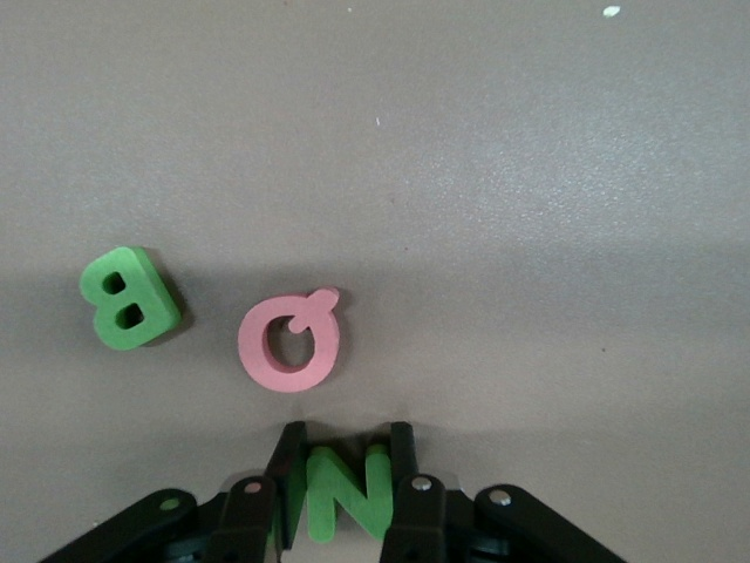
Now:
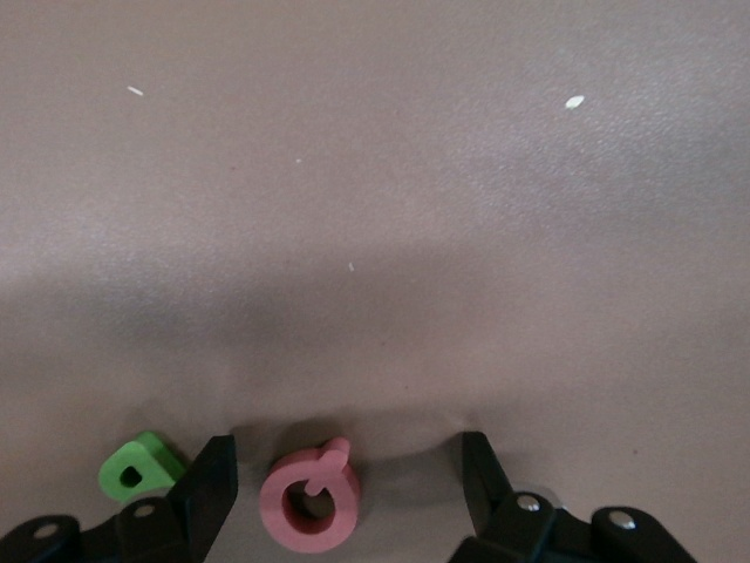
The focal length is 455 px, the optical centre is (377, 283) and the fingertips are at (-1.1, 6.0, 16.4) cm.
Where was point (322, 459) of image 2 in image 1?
[311, 297]
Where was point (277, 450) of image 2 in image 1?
[263, 293]
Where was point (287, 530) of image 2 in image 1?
[262, 365]
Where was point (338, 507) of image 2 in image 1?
[317, 349]
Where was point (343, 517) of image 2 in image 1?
[321, 360]
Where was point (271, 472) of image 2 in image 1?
[256, 304]
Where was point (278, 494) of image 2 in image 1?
[260, 326]
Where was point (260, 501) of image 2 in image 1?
[240, 331]
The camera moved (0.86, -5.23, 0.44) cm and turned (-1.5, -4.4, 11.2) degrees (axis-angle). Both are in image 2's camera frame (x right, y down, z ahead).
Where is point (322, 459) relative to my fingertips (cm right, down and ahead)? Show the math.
In image 1: (311, 297)
Lens distortion: small
Corrected for the turn = (311, 297) rotated by (1.5, 4.4, -11.2) degrees = (349, 294)
Disparity in y = 294 − 459 = -165 px
Pixels from centre = 294 − 283 = 11 px
Depth = (focal length × move down − pixels from centre × move ahead) / disparity = (455 × (-5.23) − 11 × 0.44) / (-165) = (-2379.65 − 4.84) / (-165) = -2384.49 / (-165) = 14.5 cm
Right of the camera = (x − centre x) × depth / focal length = (322 − 377) × 14.5 / 455 = -1.8 cm
Down from the camera = (y − centre y) × depth / focal length = (459 − 283) × 14.5 / 455 = 5.6 cm
From the fingertips = (right, down, depth) − fingertips = (-1.8, 5.6, 14.5) − (-1.1, 6.0, 16.4) = (-0.7, -0.4, -1.9) cm
Between the fingers? yes
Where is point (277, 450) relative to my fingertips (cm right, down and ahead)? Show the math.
In image 1: (263, 293)
Lens distortion: small
Corrected for the turn = (263, 293) rotated by (1.5, 4.4, -11.2) degrees = (302, 299)
Disparity in y = 299 − 450 = -151 px
Pixels from centre = 299 − 283 = 16 px
Depth = (focal length × move down − pixels from centre × move ahead) / disparity = (455 × (-5.23) − 16 × 0.44) / (-151) = (-2379.65 − 7.04) / (-151) = -2386.69 / (-151) = 15.8 cm
Right of the camera = (x − centre x) × depth / focal length = (277 − 377) × 15.8 / 455 = -3.5 cm
Down from the camera = (y − centre y) × depth / focal length = (450 − 283) × 15.8 / 455 = 5.8 cm
From the fingertips = (right, down, depth) − fingertips = (-3.5, 5.8, 15.8) − (-1.1, 6.0, 16.4) = (-2.4, -0.2, -0.6) cm
Between the fingers? maybe
